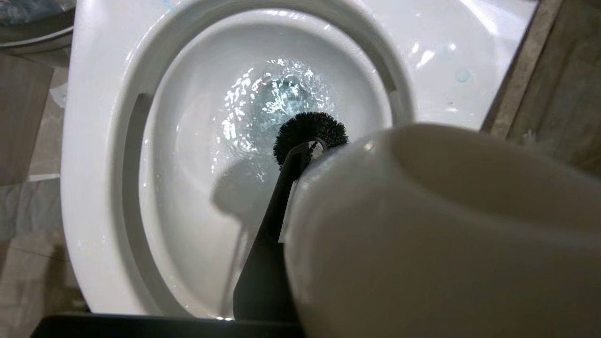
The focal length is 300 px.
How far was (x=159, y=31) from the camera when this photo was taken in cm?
27.2

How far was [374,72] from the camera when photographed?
0.353 metres

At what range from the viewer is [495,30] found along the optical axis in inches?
11.42

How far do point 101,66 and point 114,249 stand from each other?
0.171 metres

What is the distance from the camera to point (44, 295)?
73.5 cm

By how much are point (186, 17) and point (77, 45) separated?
0.096 metres

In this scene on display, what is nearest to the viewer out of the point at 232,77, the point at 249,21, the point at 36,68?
the point at 249,21

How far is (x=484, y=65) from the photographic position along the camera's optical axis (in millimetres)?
296

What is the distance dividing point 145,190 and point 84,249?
85 mm

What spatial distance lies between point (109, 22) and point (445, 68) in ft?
1.019

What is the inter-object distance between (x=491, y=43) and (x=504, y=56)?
0.062 feet

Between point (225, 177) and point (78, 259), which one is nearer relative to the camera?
point (78, 259)

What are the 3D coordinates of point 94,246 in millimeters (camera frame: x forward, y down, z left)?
(289, 75, 196)

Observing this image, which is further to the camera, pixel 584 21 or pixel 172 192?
pixel 584 21

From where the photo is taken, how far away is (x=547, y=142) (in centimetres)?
73.0

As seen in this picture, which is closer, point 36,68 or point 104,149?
point 104,149

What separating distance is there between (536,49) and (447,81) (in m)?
0.551

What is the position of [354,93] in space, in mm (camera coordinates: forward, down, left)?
(387, -95, -69)

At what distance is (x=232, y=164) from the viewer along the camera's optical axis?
445mm

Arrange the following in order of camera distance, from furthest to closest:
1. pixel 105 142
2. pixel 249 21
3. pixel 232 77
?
pixel 232 77 → pixel 249 21 → pixel 105 142

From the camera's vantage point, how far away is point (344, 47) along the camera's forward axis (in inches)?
13.76

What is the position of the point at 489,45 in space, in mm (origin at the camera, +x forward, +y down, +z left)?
(292, -118, -183)

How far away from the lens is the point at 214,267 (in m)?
0.406
